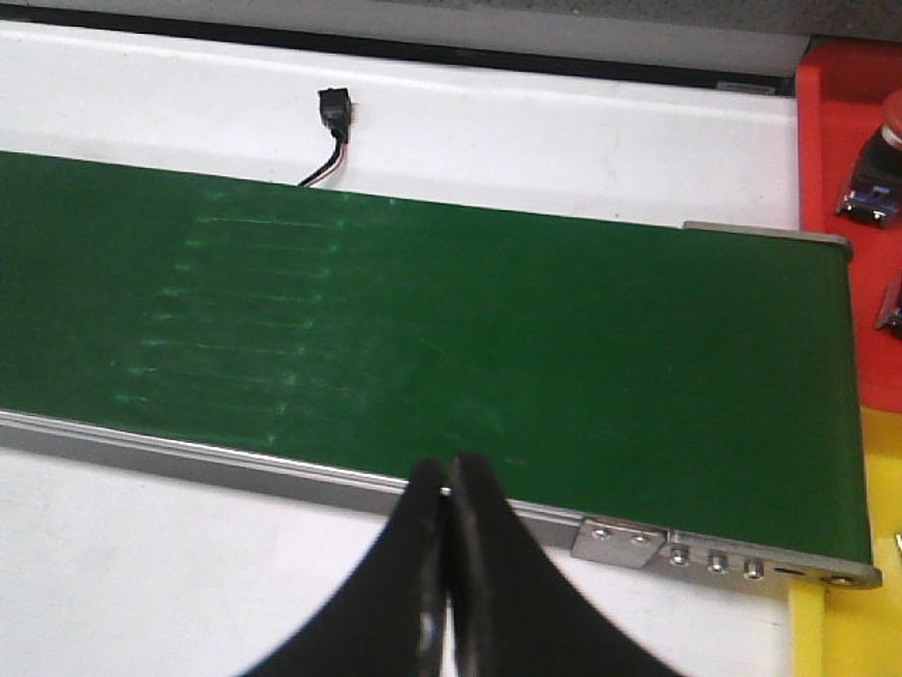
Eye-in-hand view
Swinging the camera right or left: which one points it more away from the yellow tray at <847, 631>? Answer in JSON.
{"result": "left"}

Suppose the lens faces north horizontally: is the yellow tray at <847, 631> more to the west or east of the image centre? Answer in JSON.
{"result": "east"}

